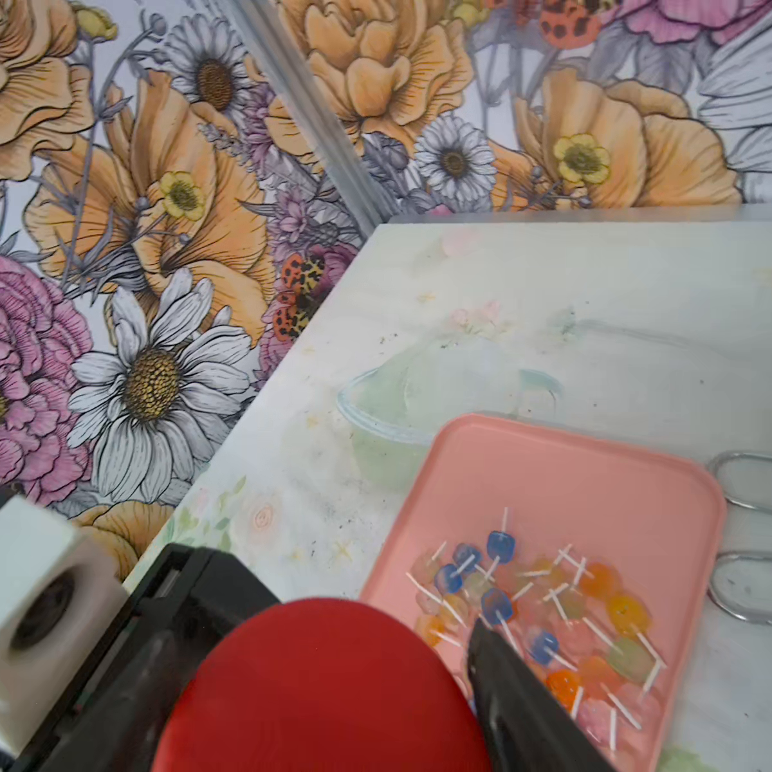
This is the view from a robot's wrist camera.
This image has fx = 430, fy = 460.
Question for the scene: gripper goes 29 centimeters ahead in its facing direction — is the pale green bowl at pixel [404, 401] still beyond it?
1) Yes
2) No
1

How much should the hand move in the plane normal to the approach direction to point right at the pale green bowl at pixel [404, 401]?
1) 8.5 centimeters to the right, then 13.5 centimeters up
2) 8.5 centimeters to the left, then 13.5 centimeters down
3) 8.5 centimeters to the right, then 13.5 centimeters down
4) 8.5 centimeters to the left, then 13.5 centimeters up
3

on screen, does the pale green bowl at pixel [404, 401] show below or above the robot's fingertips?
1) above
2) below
1

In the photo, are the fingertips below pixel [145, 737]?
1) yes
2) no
2

